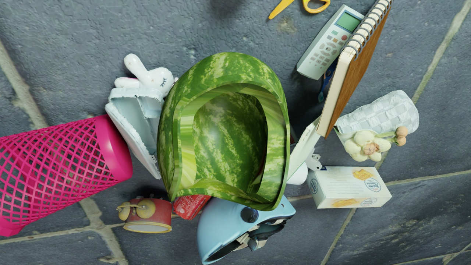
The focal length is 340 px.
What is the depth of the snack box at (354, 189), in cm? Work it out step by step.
Endpoints: (309, 188), (386, 186)
Physical size ≈ 21.2 cm
Size in pixels = √((386 - 309)² + (188 - 186)²) = 77 px
Depth = focal length × physical size / size in pixels = 340 × 21.2 / 77 = 93.6 cm
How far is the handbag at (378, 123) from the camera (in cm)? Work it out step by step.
Endpoints: (344, 146), (417, 109)
Physical size ≈ 18.0 cm
Size in pixels = √((417 - 344)² + (146 - 109)²) = 82 px
Depth = focal length × physical size / size in pixels = 340 × 18.0 / 82 = 74.6 cm
